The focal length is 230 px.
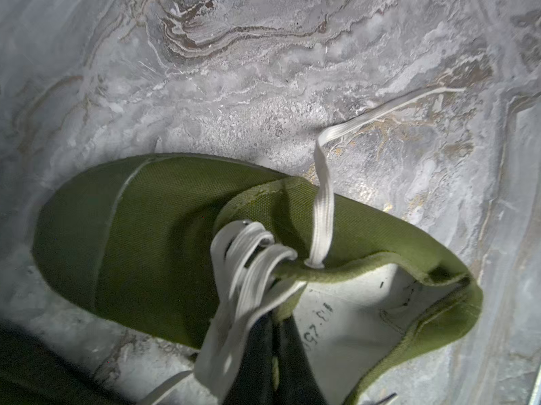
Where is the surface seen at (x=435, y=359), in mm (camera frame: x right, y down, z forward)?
(145, 129, 201)

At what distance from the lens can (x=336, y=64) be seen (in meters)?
0.169

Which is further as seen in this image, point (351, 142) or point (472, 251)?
point (472, 251)

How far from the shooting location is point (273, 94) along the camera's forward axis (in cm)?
16.5

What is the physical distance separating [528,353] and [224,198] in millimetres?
312

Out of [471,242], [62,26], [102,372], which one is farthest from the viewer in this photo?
[471,242]

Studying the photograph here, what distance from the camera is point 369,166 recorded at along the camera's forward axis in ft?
0.583

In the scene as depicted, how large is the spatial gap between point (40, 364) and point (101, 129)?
0.142 meters

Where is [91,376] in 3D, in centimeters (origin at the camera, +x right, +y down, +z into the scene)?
(-12.4, 11.3, 16.7)

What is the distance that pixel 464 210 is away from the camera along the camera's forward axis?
192 millimetres

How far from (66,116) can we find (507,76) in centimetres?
34.7

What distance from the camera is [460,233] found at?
19.4 cm

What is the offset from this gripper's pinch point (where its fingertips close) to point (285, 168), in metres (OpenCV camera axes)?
(0.009, -0.071, 0.072)

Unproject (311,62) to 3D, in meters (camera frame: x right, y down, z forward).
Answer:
(0.031, -0.100, 0.167)

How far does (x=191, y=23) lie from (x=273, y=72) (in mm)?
64

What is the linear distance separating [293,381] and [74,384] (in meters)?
0.165

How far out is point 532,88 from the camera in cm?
19.1

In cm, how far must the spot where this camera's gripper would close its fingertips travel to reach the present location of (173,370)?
12.6

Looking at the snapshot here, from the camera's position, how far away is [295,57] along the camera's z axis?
0.165 m

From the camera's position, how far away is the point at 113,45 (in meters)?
0.151

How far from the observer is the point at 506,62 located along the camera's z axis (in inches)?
7.33

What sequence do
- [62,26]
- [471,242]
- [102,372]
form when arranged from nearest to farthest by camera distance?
[62,26] < [102,372] < [471,242]

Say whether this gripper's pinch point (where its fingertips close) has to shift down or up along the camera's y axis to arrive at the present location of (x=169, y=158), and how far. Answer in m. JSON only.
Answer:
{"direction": "up", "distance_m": 0.074}

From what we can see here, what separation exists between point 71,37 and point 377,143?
0.737 feet

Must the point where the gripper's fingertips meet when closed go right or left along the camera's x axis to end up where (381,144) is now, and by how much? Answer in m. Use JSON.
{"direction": "right", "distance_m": 0.086}

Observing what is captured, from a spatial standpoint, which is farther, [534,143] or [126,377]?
[534,143]
